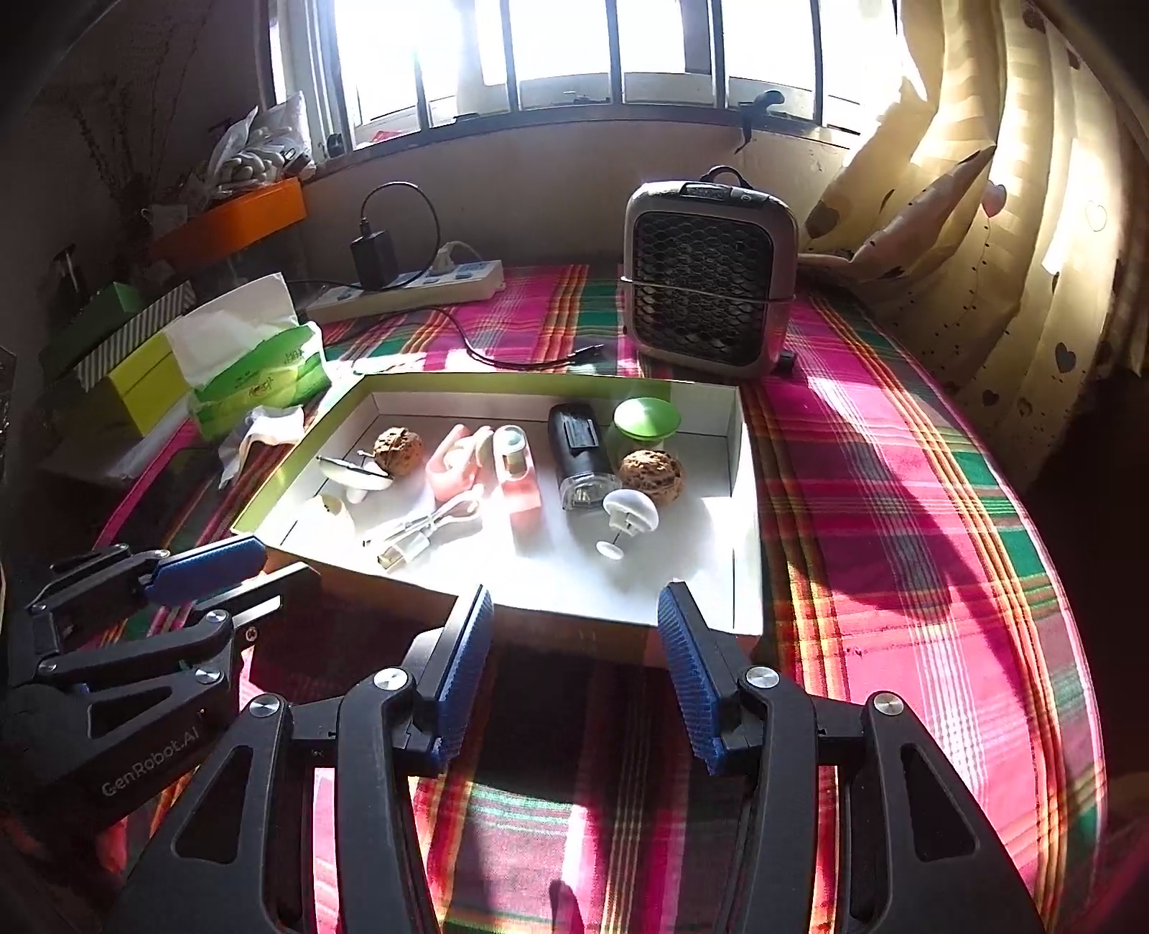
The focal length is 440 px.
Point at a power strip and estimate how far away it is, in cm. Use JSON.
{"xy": [410, 288], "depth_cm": 44.2}
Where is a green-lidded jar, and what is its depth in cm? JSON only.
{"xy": [645, 424], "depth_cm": 21.2}
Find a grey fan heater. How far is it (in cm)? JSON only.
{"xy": [708, 288], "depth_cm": 25.4}
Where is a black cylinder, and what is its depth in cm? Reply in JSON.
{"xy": [580, 457], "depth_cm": 21.3}
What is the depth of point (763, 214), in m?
0.208
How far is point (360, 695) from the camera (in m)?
0.071
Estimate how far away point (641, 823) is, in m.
0.115
